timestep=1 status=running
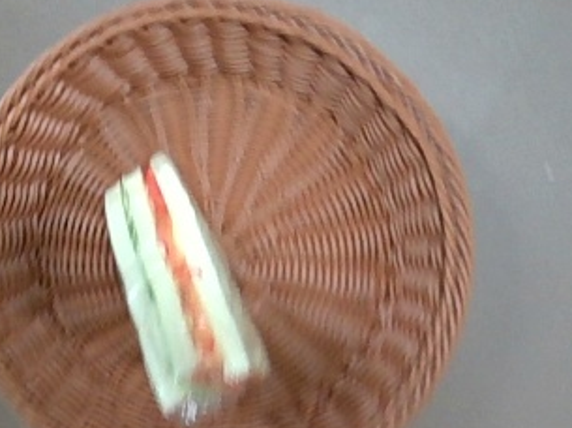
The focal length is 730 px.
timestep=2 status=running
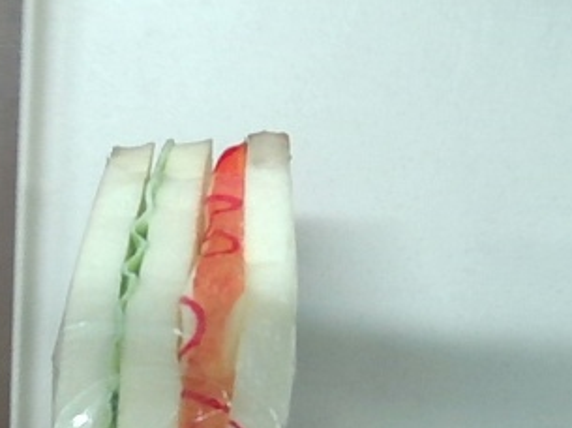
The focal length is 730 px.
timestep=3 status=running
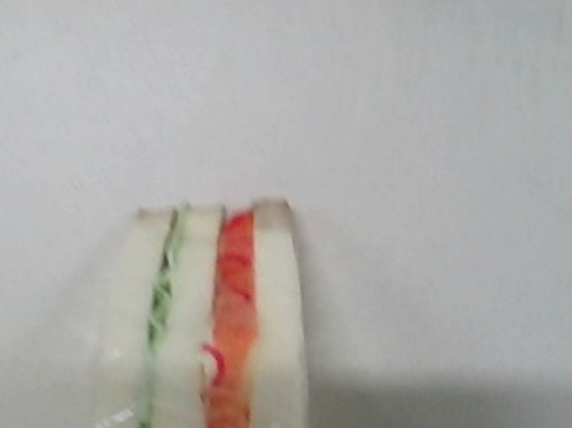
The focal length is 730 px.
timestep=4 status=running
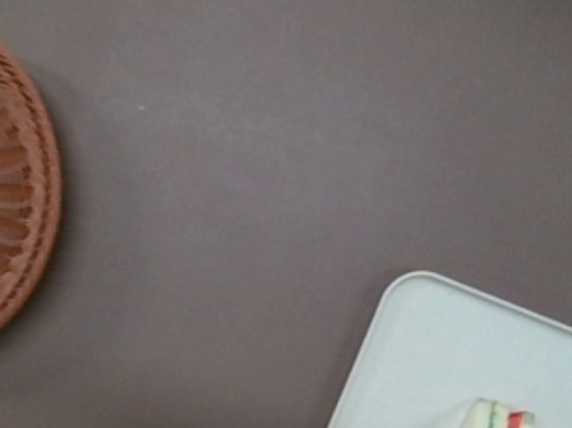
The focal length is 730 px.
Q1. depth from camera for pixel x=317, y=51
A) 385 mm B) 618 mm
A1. B)

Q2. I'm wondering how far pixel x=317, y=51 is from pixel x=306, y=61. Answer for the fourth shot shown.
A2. 12 mm

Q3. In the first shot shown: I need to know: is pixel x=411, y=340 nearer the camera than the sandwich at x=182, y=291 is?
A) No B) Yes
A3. A)

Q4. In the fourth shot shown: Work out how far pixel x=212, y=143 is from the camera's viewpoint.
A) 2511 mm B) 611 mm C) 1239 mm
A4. B)

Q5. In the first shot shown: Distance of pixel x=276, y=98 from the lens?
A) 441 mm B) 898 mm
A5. A)

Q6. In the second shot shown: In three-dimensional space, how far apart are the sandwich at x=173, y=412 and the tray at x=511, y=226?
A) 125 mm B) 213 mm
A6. B)

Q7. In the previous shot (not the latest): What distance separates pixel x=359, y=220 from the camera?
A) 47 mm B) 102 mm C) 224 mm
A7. C)

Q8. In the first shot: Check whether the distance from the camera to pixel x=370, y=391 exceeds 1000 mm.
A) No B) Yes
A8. A)

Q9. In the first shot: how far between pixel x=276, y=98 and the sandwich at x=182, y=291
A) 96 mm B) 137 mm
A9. B)

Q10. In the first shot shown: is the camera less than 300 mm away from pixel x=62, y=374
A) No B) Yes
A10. A)

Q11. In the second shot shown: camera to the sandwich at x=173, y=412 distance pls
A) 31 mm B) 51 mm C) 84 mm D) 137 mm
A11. D)

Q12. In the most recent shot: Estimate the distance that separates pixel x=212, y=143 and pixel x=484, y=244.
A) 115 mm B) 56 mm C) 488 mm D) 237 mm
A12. D)

